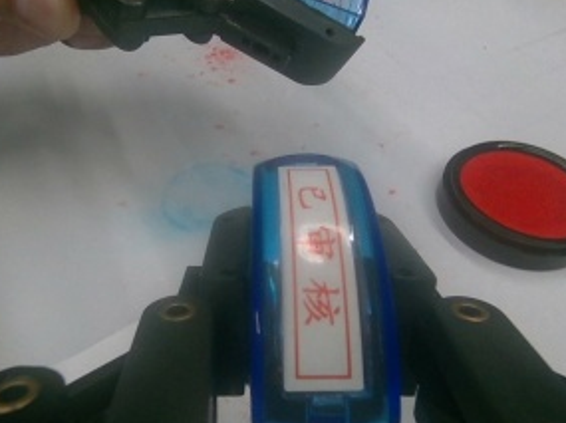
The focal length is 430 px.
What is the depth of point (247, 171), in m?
0.217
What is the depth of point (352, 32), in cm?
12.6
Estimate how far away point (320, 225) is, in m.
0.083
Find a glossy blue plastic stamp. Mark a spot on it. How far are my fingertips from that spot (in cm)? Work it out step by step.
Where the fingertips would meet: at (297, 257), depth ≈ 11.2 cm
Glossy blue plastic stamp: at (324, 380), depth ≈ 7.1 cm
Forward = object depth - fingertip depth = 7.1 - 11.2 = -4.1 cm
Right of the fingertips ≈ 0.1 cm
Down from the fingertips ≈ 1.8 cm
Total distance = √(forward² + right² + down²) = √((-4.1)² + 0.1² + 1.8²) = 4.5 cm
